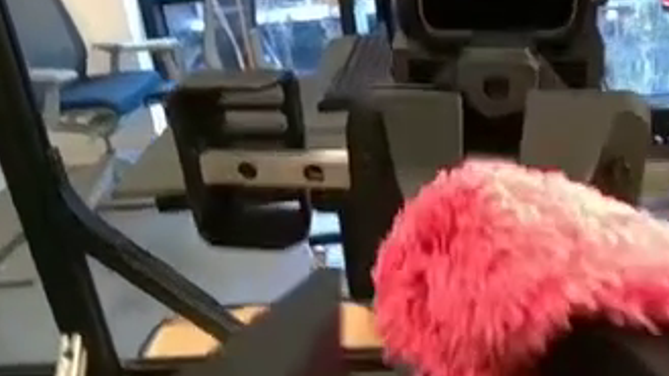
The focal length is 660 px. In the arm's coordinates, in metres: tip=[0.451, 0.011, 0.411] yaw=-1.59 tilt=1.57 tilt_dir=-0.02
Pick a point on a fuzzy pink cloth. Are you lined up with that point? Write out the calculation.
Fuzzy pink cloth: at (517, 253)
Going straight down, the gripper lands at: (450, 292)
Offset right in the image ≈ 0.008 m
Offset up in the image ≈ -0.015 m (measured parallel to the ground, though from here the point appears above the landing spot)
Image right, in the arm's axes = (cos(yaw), sin(yaw)) = (cos(-1.59), sin(-1.59)) = (-0.019, -1.000)
Image up, in the arm's axes = (-sin(yaw), cos(yaw)) = (1.000, -0.019)
Move = offset right · image right + offset up · image up = 0.008 · (-0.019, -1.000) + (-0.015) · (1.000, -0.019) = (-0.015, -0.008) m
New position = tip + move = (0.451, 0.011) + (-0.015, -0.008) = (0.436, 0.003) m
Length of the move = √((-0.015)² + (-0.008)²) = 0.017 m
Lined up (within 0.02 m)? 0.017 < 0.02, so yes
